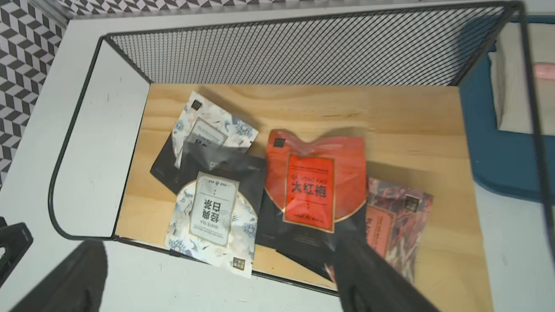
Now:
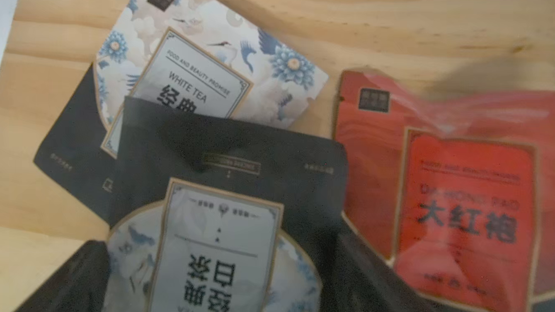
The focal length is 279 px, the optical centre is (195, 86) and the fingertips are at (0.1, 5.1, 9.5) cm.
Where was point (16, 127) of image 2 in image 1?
[144, 158]
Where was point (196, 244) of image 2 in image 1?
[206, 195]
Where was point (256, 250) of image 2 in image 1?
[228, 198]
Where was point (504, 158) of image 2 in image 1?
[322, 163]
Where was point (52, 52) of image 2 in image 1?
[157, 128]
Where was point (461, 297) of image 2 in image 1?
[309, 222]
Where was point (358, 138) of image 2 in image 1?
[272, 158]
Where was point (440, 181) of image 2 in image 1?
[298, 173]
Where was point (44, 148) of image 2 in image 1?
[153, 166]
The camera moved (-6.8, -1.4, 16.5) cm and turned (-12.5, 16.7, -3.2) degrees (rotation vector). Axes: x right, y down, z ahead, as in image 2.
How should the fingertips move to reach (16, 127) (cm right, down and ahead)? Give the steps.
In image 1: (144, 158)
Lens distortion: small
With the camera's turn undone = (144, 158) rotated by (12.5, -16.7, 3.2) degrees = (53, 94)
Disparity in x = 53 - 16 = 37 px
Pixels from centre = 53 - 195 = -142 px
Depth = (focal length * move right - pixels from centre * move ahead) / disparity = (279 * (-6.8) - (-142) * 16.5) / 37 = (-1897.2 - (-2343)) / 37 = 445.8 / 37 = 12.0 cm
Right of the camera = (x - centre x) * depth / focal length = (16 - 195) * 12.0 / 279 = -7.7 cm
Down from the camera = (y - centre y) * depth / focal length = (127 - 86) * 12.0 / 279 = 1.8 cm
From the fingertips = (right, down, depth) - fingertips = (-7.7, 1.8, 12.0) - (0.1, 5.1, 9.5) = (-7.8, -3.3, 2.5) cm
Is that point where the fingertips would close? no
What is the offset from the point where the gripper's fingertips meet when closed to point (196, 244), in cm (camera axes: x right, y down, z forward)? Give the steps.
In image 1: (206, 195)
Lens distortion: small, but non-square pixels can throw off triangulation
Depth: about 8.7 cm
Right of the camera: about 0.0 cm
Down from the camera: about 4.6 cm
From the fingertips = (right, down, depth) - fingertips = (0.0, 4.6, 8.7) - (0.1, 5.1, 9.5) = (-0.1, -0.5, -0.8) cm
Is that point where the fingertips would close? yes
